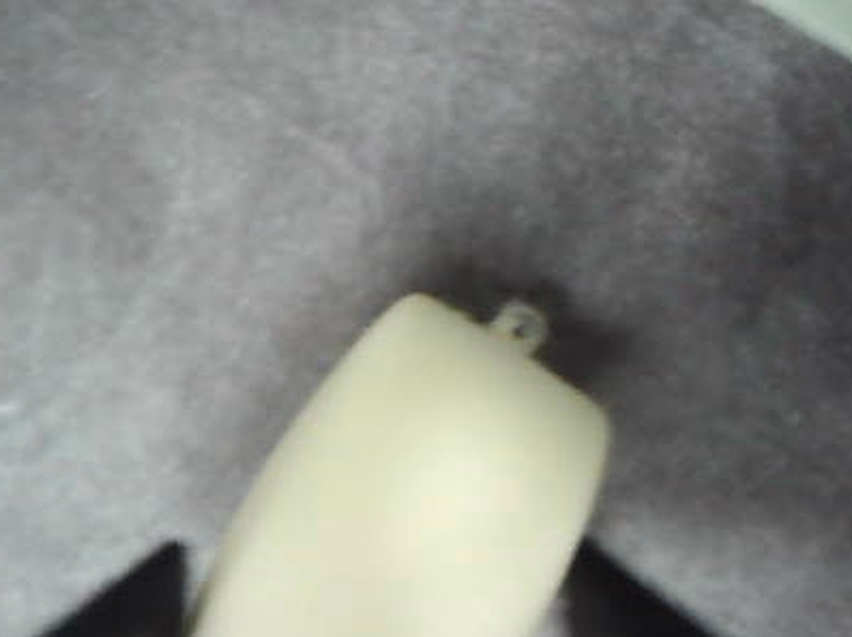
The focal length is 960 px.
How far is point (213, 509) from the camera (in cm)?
14.4
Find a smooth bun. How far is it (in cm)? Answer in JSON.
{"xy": [406, 545], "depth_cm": 10.4}
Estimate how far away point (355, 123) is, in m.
0.128
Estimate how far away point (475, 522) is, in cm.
10.3
